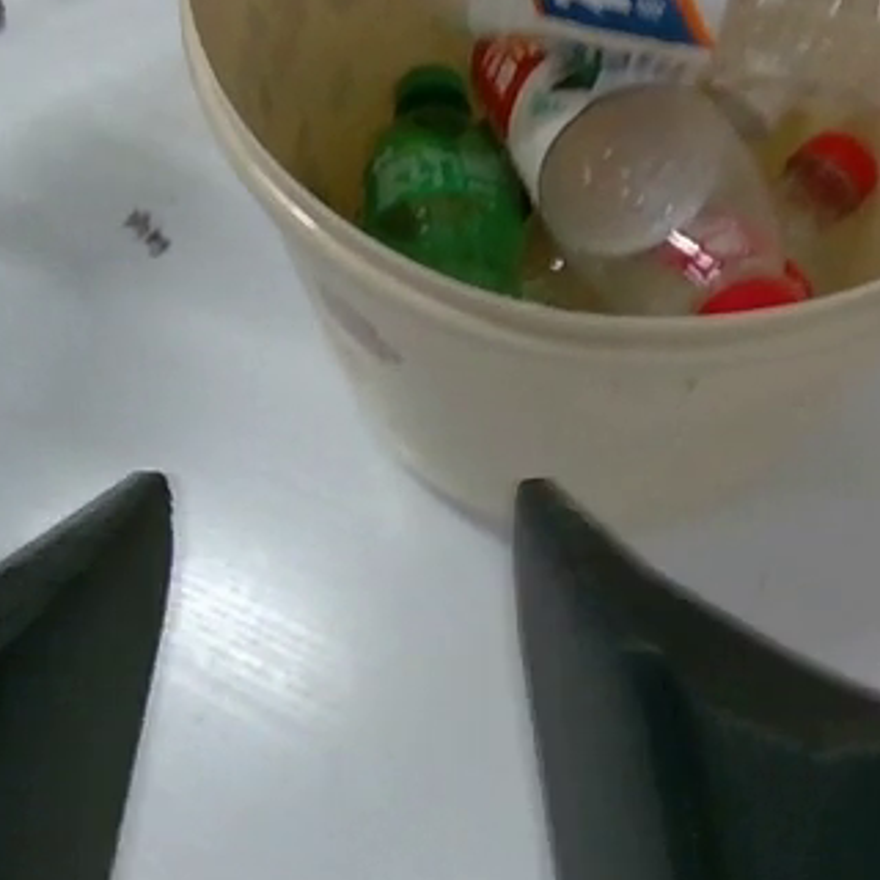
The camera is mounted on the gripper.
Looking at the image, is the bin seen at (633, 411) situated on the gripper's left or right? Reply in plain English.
To reach the bin seen at (633, 411), the hand has to go right.
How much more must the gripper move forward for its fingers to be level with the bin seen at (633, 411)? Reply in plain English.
Along the tool axis, the bin seen at (633, 411) sits beyond the tool tip by 79 millimetres.
